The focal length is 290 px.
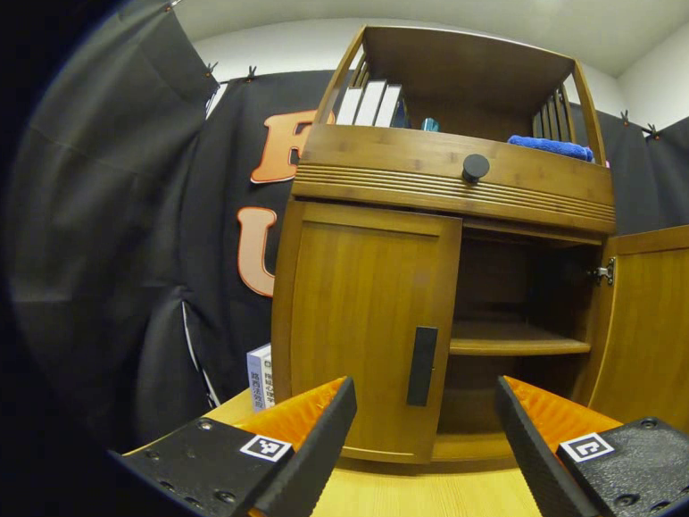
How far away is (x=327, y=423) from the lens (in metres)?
0.11

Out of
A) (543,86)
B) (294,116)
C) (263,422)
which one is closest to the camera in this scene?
(263,422)

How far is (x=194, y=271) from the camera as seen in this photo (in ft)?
3.12

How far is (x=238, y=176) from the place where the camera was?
0.95 m

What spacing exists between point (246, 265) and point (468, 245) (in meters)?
0.70

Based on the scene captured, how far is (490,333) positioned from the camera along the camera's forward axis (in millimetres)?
497

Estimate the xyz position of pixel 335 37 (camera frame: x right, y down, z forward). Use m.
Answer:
(-0.203, -1.535, 1.290)

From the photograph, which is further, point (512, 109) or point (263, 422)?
point (512, 109)

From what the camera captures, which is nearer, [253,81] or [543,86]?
[543,86]

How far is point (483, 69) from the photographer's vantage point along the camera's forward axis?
0.57 metres

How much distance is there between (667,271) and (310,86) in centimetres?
124.0

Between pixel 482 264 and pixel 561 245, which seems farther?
pixel 482 264

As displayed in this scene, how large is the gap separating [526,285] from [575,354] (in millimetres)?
316

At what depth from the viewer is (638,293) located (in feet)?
0.79

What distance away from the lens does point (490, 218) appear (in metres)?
0.38

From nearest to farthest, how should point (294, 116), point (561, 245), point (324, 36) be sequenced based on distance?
1. point (561, 245)
2. point (294, 116)
3. point (324, 36)

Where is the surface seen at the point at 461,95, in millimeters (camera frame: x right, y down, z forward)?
(338, -596, 720)

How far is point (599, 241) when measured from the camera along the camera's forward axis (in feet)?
1.10

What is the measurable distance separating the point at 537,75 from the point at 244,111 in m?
1.07

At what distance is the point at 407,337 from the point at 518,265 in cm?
47.8

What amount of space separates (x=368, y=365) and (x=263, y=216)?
67.9 centimetres

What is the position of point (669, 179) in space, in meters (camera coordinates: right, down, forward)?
(1.215, -0.340, 0.505)

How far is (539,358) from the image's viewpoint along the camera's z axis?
1.756ft
